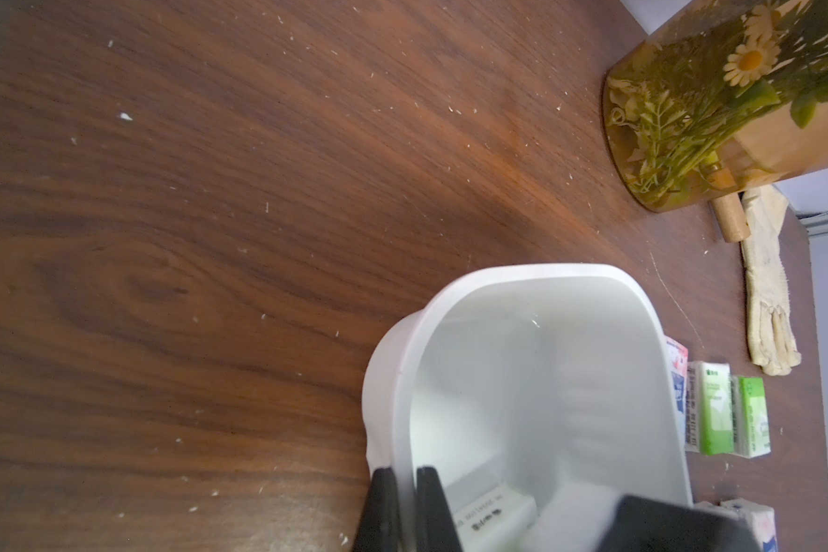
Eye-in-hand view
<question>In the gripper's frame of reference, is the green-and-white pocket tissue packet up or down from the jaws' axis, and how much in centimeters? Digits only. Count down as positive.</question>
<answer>8.9</answer>
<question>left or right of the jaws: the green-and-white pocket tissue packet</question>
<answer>right</answer>
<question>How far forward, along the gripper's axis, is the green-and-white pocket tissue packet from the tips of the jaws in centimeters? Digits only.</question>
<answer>3.8</answer>
